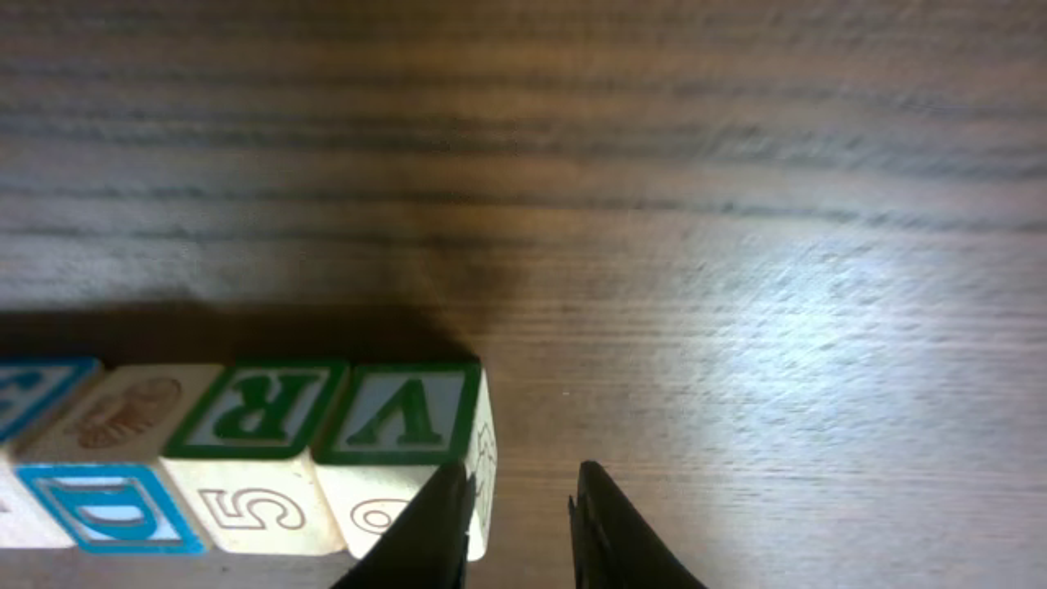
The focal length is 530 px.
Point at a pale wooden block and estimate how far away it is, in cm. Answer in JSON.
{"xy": [89, 468], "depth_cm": 10.1}
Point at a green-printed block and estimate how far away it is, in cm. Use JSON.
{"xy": [252, 422], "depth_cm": 10.5}
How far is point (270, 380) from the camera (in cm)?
11.5
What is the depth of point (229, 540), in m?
0.109
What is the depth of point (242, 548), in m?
0.111
